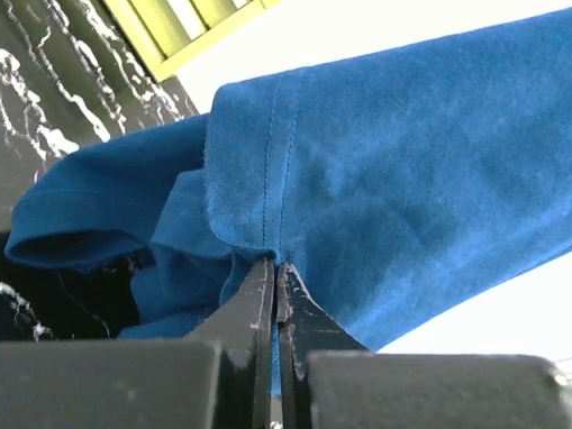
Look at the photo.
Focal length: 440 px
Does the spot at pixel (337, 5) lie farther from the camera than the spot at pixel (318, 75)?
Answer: yes
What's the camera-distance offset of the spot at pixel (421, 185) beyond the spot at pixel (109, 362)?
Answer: around 12.2 cm
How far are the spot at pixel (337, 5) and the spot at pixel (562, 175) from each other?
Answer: around 49.5 cm
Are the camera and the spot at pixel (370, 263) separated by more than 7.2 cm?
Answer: yes
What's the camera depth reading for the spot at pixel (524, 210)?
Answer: around 16.5 cm
